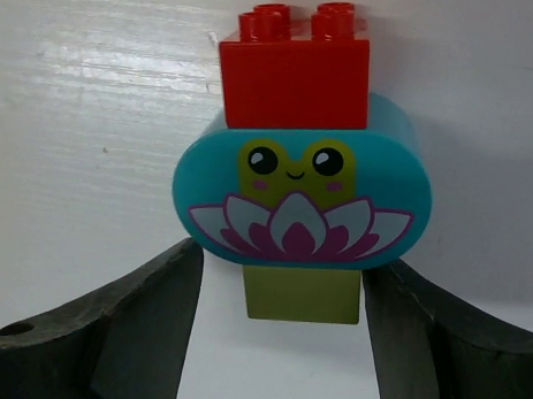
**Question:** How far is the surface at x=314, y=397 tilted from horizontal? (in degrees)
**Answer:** roughly 0 deg

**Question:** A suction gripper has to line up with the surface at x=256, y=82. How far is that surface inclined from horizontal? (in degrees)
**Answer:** roughly 7 deg

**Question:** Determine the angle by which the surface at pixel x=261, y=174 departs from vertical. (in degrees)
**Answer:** roughly 90 deg

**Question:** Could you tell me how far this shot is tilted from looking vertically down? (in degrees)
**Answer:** roughly 31 deg

